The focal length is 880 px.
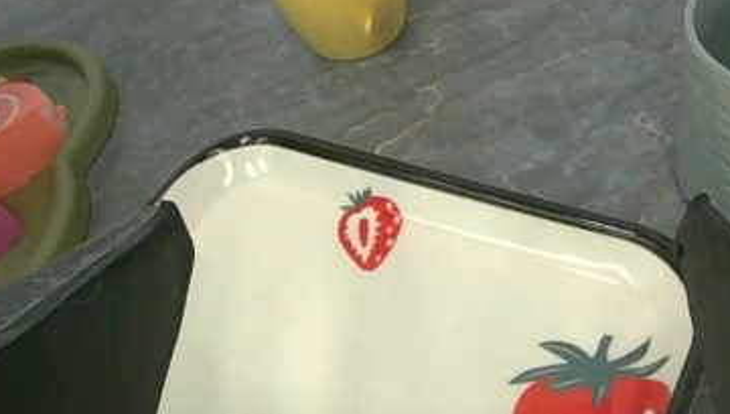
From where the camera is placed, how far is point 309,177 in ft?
1.40

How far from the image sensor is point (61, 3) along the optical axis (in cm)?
62.7

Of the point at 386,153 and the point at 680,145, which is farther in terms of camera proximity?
the point at 386,153

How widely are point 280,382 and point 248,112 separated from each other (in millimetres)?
176

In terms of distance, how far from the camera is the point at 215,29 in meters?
0.55

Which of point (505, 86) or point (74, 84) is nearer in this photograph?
point (505, 86)

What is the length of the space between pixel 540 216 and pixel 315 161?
0.12 metres

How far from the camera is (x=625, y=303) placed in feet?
1.10

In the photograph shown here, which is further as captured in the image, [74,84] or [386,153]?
[74,84]

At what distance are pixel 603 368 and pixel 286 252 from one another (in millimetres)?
153

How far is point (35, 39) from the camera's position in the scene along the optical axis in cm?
57.7

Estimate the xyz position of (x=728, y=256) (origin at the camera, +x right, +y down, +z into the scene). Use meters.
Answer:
(0.053, 0.007, 0.123)

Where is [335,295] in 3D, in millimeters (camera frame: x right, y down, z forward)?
(-11, 37, 383)

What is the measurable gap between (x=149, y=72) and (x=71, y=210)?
0.12 meters

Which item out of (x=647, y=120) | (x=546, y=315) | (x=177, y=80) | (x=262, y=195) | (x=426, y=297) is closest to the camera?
(x=546, y=315)

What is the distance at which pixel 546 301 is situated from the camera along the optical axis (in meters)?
0.35

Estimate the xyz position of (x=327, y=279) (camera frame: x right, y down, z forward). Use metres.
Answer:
(-0.015, 0.030, 0.389)

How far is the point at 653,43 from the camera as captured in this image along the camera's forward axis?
430mm

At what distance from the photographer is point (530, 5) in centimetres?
47.7

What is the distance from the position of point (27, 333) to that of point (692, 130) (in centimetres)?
28.7

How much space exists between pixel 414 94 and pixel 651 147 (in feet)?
0.42

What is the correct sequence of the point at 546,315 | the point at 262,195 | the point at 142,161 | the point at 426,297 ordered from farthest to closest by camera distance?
the point at 142,161 → the point at 262,195 → the point at 426,297 → the point at 546,315

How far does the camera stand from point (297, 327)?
37.7 centimetres
